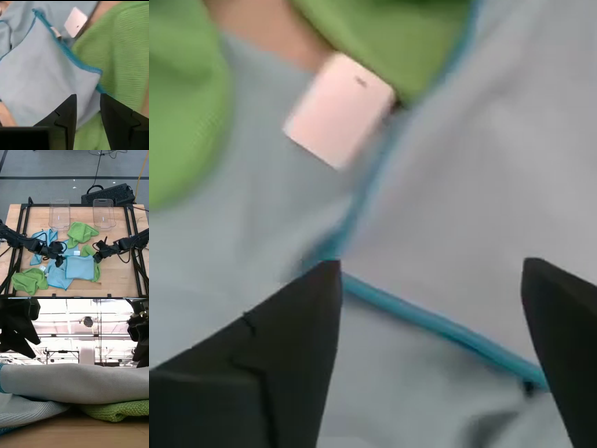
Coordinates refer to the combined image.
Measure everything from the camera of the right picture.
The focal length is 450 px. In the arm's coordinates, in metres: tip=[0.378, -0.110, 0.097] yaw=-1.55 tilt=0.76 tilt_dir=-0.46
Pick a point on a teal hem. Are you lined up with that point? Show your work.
Teal hem: pixel (430, 323)
Spot straight below the gripper: (326, 311)
Offset right in the picture ≈ 0.044 m
Offset up in the picture ≈ -0.005 m
Picture right, in the arm's axes = (cos(yaw), sin(yaw)) = (cos(-1.55), sin(-1.55)) = (0.021, -1.000)
Picture up, in the arm's axes = (-sin(yaw), cos(yaw)) = (1.000, 0.021)
Move = offset right × picture right + offset up × picture up = 0.044 × (0.021, -1.000) + (-0.005) × (1.000, 0.021) = (-0.004, -0.044) m
New position = tip + move = (0.378, -0.110) + (-0.004, -0.044) = (0.374, -0.154) m
Length of the move = √((-0.004)² + (-0.044)²) = 0.044 m
Lined up (within 0.02 m)? 0.044 ≥ 0.02, so no
